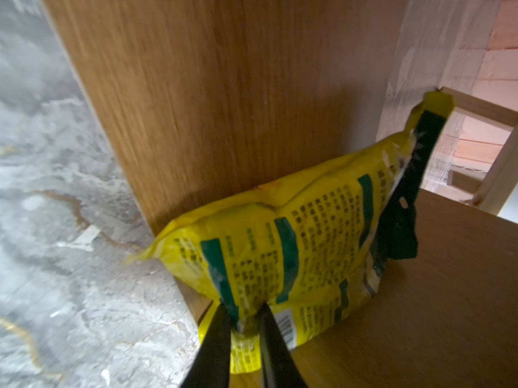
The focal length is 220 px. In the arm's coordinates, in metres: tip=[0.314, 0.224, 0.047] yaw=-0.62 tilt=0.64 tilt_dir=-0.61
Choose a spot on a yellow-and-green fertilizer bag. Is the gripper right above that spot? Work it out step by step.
Yellow-and-green fertilizer bag: pixel (293, 245)
Spot straight below the gripper: (247, 315)
Error right in the image ≈ 0.016 m
Error up in the image ≈ 0.033 m
Image right, in the arm's axes = (cos(yaw), sin(yaw)) = (cos(-0.62), sin(-0.62)) = (0.814, -0.581)
Image up, in the arm's axes = (-sin(yaw), cos(yaw)) = (0.581, 0.814)
Move = error right · image right + error up · image up = 0.016 · (0.814, -0.581) + 0.033 · (0.581, 0.814) = (0.032, 0.018) m
Goal = tip + move = (0.314, 0.224) + (0.032, 0.018) = (0.346, 0.242) m
Length of the move = √(0.032² + 0.018²) = 0.037 m
Lined up (within 0.02 m)? 0.037 ≥ 0.02, so no
